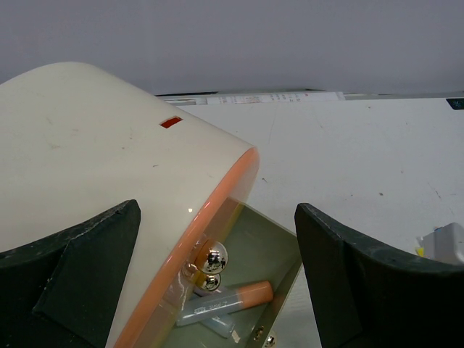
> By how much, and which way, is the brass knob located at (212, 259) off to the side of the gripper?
For the brass knob located at (212, 259): 0.4 centimeters to the left.
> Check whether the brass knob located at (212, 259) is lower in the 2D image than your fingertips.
Yes.
